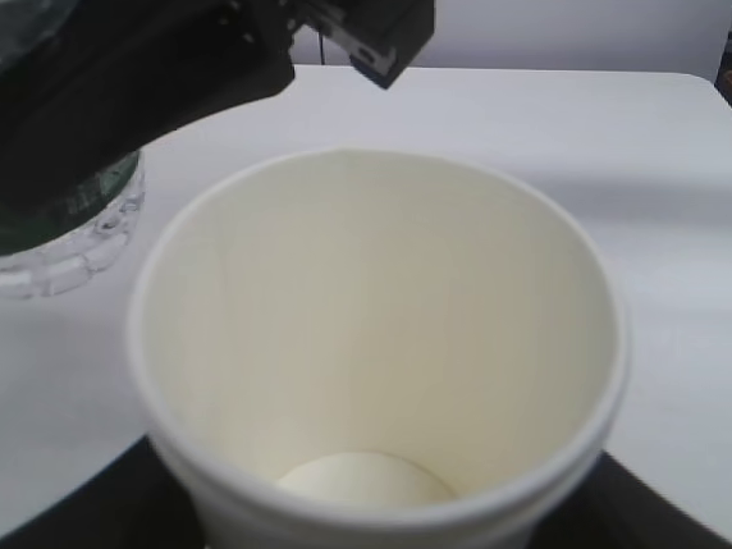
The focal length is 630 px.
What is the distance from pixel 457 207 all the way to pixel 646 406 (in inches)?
6.99

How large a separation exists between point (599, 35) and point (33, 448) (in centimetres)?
60.8

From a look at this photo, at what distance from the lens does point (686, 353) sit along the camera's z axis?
10.70 inches

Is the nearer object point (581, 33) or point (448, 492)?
point (448, 492)

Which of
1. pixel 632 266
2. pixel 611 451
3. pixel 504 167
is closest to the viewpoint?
pixel 611 451

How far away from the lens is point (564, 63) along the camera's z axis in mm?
647

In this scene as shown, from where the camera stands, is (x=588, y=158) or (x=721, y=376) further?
(x=588, y=158)

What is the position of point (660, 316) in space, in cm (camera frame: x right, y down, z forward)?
(13.5, 1.9, 29.2)

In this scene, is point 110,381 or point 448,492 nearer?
point 448,492

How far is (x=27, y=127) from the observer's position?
12.6 cm

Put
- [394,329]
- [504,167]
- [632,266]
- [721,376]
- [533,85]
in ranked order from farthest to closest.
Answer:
1. [533,85]
2. [504,167]
3. [632,266]
4. [721,376]
5. [394,329]

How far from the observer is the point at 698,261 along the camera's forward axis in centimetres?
32.9

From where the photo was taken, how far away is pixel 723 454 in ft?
0.75

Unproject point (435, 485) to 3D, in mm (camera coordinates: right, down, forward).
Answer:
(16, 49, 148)

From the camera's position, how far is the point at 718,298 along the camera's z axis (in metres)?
0.30

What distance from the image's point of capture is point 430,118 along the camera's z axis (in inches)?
20.18

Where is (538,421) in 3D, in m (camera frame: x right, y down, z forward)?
(0.029, 0.024, 0.106)

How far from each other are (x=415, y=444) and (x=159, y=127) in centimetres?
9.4

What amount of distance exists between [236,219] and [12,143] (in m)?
0.06

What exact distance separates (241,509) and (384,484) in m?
0.09

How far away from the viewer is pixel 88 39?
0.12 m

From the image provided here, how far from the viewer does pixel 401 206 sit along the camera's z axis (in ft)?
0.37

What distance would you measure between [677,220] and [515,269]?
301 millimetres
